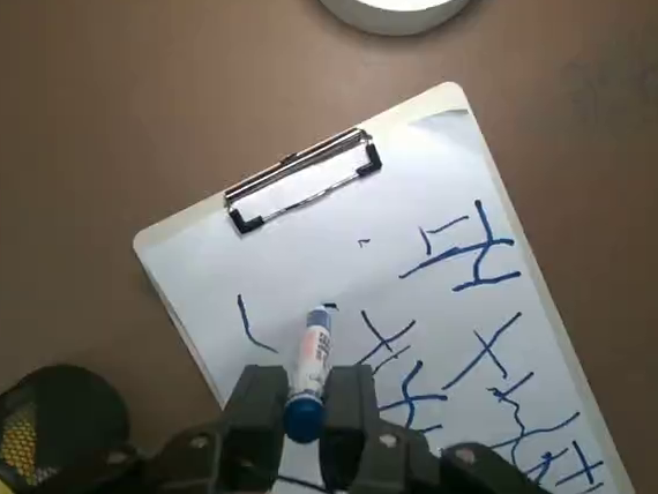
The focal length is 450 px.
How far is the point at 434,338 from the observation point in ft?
0.929

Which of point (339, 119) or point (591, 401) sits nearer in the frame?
point (339, 119)

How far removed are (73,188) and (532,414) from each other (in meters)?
0.325

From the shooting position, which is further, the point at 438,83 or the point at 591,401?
the point at 591,401

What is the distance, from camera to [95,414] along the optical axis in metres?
0.261

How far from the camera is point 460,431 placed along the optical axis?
0.290m

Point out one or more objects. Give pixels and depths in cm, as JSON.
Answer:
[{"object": "clipboard", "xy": [447, 95], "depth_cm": 26.7}, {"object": "blue pen", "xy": [312, 365], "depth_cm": 15.2}, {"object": "clip", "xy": [303, 178], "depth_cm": 26.9}]

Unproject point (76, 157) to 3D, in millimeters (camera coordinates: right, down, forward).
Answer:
(-152, -54, 271)

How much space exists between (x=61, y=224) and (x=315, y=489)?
0.234 metres

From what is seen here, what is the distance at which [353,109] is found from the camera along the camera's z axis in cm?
26.9

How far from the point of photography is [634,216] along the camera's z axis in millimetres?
278

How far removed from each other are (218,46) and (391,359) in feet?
0.717

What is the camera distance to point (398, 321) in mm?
281

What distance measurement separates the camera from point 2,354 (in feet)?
0.932

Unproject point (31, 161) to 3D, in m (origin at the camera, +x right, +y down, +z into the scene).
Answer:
(-0.180, -0.052, 0.271)

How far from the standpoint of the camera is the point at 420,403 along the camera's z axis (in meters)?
0.288
